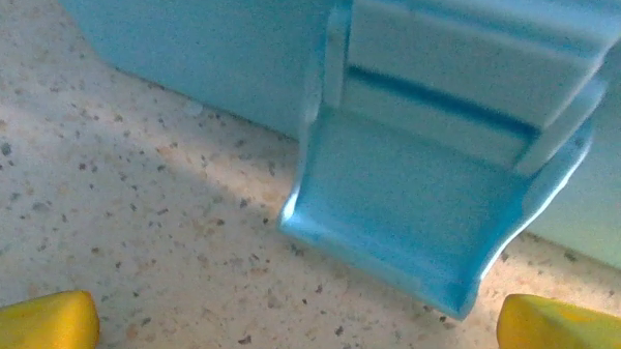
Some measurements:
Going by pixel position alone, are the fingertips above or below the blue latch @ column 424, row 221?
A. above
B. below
B
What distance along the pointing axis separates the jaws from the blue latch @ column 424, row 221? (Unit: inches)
0.3 in
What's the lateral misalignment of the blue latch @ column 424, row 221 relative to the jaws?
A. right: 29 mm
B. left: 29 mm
A
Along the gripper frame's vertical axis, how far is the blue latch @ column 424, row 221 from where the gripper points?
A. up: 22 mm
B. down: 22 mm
A
